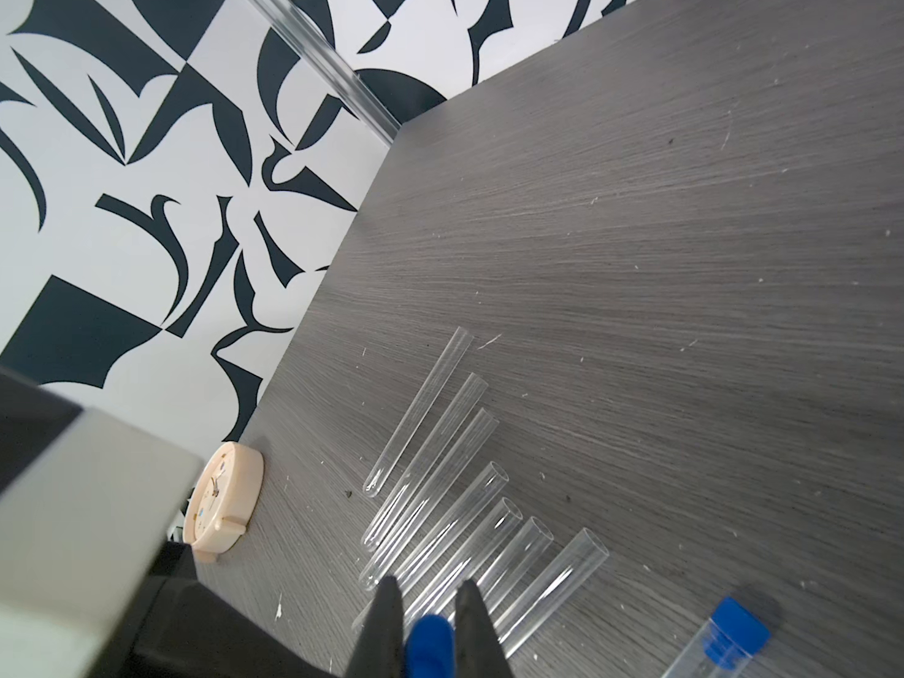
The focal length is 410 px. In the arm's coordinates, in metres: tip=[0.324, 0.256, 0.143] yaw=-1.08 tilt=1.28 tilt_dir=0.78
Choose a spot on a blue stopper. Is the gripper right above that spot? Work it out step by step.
Blue stopper: pixel (429, 674)
Spot straight below the gripper: (671, 657)
Offset right in the picture ≈ 0.017 m, after correcting for the viewing angle (in raw pixels, the point is left of the landing spot)
Offset up in the picture ≈ -0.016 m
Picture right, in the arm's axes = (cos(yaw), sin(yaw)) = (cos(-1.08), sin(-1.08)) = (0.471, -0.882)
Picture up, in the arm's axes = (-sin(yaw), cos(yaw)) = (0.882, 0.471)
Move = offset right * picture right + offset up * picture up = 0.017 * (0.471, -0.882) + (-0.016) * (0.882, 0.471) = (-0.006, -0.023) m
New position = tip + move = (0.324, 0.256) + (-0.006, -0.023) = (0.318, 0.233) m
Distance to move = sqrt((-0.006)^2 + (-0.023)^2) = 0.024 m
Lined up (within 0.02 m)? 0.024 >= 0.02, so no
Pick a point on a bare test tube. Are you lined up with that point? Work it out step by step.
Bare test tube: pixel (462, 337)
Spot straight below the gripper: (671, 657)
Offset right in the picture ≈ -0.096 m
Offset up in the picture ≈ 0.220 m
Picture right, in the arm's axes = (cos(yaw), sin(yaw)) = (cos(-1.08), sin(-1.08)) = (0.471, -0.882)
Picture up, in the arm's axes = (-sin(yaw), cos(yaw)) = (0.882, 0.471)
Move = offset right * picture right + offset up * picture up = -0.096 * (0.471, -0.882) + 0.220 * (0.882, 0.471) = (0.149, 0.188) m
New position = tip + move = (0.324, 0.256) + (0.149, 0.188) = (0.473, 0.444) m
Distance to move = sqrt(0.149^2 + 0.188^2) = 0.240 m
Lined up (within 0.02 m)? 0.240 >= 0.02, so no
